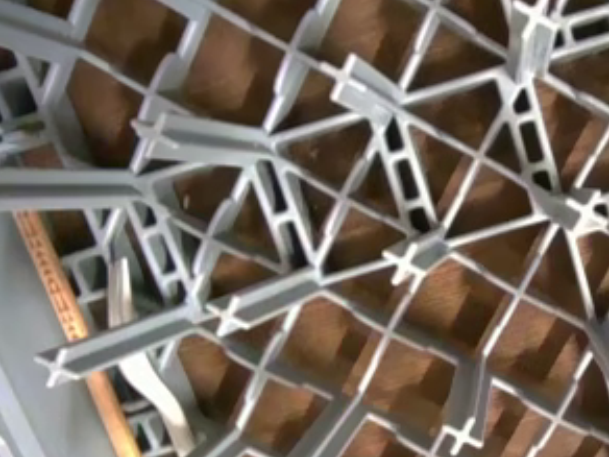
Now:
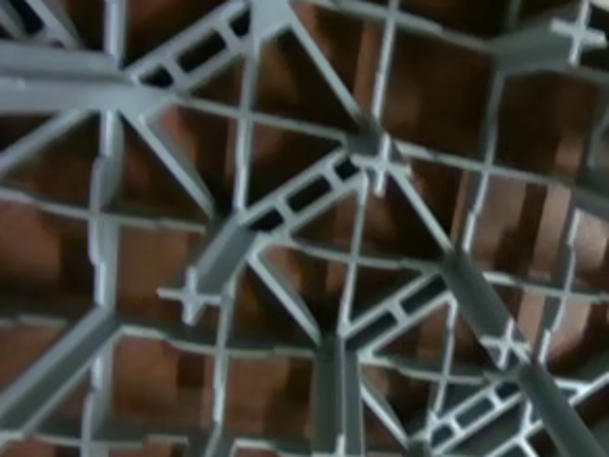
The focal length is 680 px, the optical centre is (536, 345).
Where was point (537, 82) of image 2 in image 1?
out of view
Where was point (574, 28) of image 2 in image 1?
out of view
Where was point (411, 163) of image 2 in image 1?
out of view
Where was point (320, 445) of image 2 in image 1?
out of view
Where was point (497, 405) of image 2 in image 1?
out of view
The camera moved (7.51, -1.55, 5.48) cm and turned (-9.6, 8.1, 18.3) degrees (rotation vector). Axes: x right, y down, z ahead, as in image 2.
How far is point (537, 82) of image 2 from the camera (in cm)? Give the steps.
Same point in image 1: out of view, so can't triangulate
Depth by eye: about 24.0 cm
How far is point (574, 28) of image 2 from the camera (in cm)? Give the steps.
Same point in image 1: out of view, so can't triangulate
Depth by eye: about 14.9 cm
